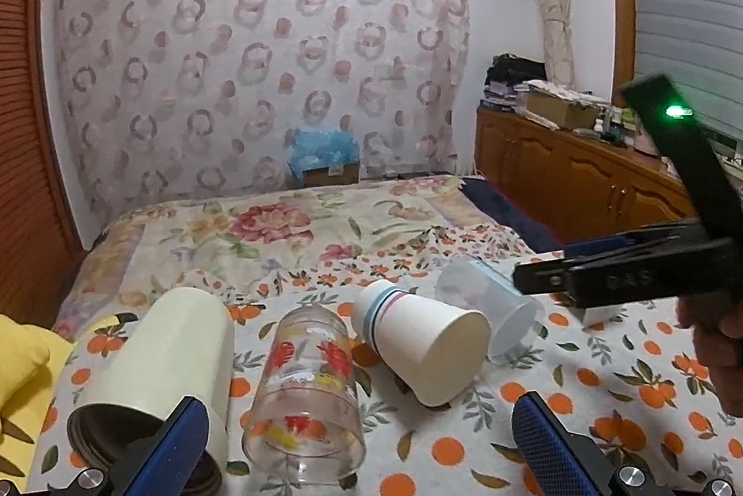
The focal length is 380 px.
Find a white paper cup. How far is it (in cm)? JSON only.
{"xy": [433, 343], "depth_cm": 21.5}
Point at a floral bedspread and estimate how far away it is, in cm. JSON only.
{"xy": [294, 230], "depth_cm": 111.6}
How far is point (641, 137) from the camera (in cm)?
125.1
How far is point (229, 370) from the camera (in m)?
0.233
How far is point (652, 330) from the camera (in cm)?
30.0
